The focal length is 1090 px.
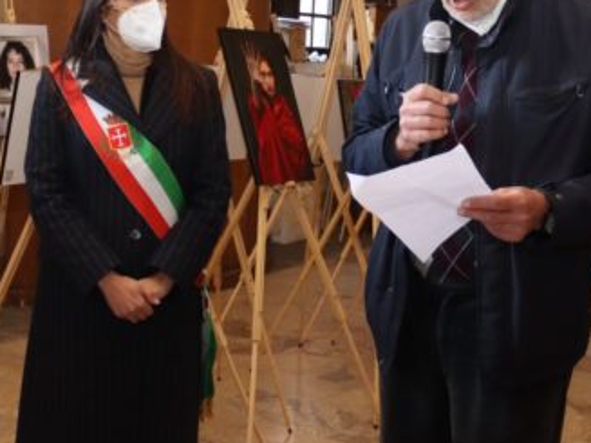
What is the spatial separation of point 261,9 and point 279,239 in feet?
7.74

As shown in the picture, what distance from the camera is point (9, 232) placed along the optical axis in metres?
6.28

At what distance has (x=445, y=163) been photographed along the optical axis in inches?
73.1

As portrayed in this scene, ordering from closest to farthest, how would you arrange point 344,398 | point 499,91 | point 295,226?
point 499,91
point 344,398
point 295,226

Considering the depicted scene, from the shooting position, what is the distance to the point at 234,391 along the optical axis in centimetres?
507

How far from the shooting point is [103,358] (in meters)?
2.61

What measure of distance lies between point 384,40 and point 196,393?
3.52ft

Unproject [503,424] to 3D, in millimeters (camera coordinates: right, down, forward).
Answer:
(370, 362, 1970)

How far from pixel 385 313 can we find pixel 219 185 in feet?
2.65

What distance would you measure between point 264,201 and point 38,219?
1478mm

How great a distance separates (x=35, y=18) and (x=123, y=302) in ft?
13.5

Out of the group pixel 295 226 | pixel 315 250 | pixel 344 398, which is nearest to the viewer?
pixel 315 250

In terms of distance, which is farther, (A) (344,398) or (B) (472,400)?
(A) (344,398)

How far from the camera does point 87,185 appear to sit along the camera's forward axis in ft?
8.50

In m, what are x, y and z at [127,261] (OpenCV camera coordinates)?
(-0.40, 0.10, 2.61)

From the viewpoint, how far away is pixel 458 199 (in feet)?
6.19

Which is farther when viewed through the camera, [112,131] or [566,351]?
[112,131]

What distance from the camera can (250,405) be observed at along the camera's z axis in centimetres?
393

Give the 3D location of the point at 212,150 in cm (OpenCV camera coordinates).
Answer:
(-21, -17, 273)

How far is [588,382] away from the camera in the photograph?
5.61 meters

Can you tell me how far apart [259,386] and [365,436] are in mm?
793

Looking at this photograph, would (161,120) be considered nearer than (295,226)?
Yes

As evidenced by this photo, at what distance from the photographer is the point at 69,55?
8.51 feet
